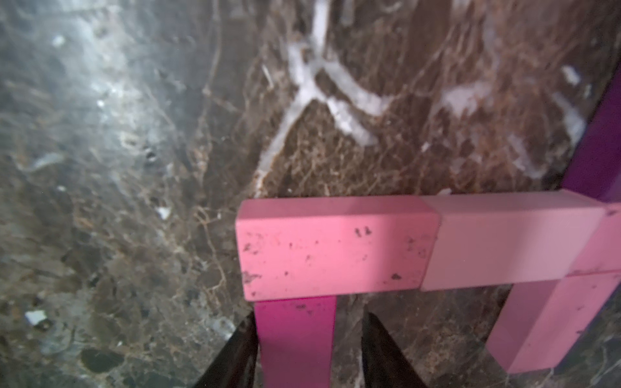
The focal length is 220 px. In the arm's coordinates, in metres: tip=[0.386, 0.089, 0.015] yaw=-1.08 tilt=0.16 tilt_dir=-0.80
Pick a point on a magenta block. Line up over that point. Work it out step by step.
Magenta block: pixel (295, 339)
Spot straight below the gripper: (309, 323)
Offset right in the picture ≈ -0.007 m
Offset up in the picture ≈ 0.007 m (measured parallel to the ground, though from here the point appears below the landing spot)
Picture right, in the arm's axes = (cos(yaw), sin(yaw)) = (cos(-1.08), sin(-1.08)) = (0.471, -0.882)
Picture up, in the arm's axes = (-sin(yaw), cos(yaw)) = (0.882, 0.471)
Move = offset right × picture right + offset up × picture up = -0.007 × (0.471, -0.882) + 0.007 × (0.882, 0.471) = (0.003, 0.009) m
Goal = tip + move = (0.386, 0.089) + (0.003, 0.009) = (0.389, 0.098) m
Distance to move = √(0.003² + 0.009²) = 0.009 m
Lined up to begin with (within 0.02 m)? 0.009 < 0.02, so yes
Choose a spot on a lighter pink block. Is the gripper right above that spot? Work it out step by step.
Lighter pink block: pixel (510, 242)
Spot straight below the gripper: (309, 323)
Offset right in the picture ≈ 0.066 m
Offset up in the picture ≈ 0.043 m
Picture right, in the arm's axes = (cos(yaw), sin(yaw)) = (cos(-1.08), sin(-1.08)) = (0.471, -0.882)
Picture up, in the arm's axes = (-sin(yaw), cos(yaw)) = (0.882, 0.471)
Move = offset right × picture right + offset up × picture up = 0.066 × (0.471, -0.882) + 0.043 × (0.882, 0.471) = (0.069, -0.038) m
Goal = tip + move = (0.386, 0.089) + (0.069, -0.038) = (0.455, 0.051) m
Distance to move = √(0.069² + (-0.038)²) = 0.079 m
Lined up (within 0.02 m)? 0.079 ≥ 0.02, so no
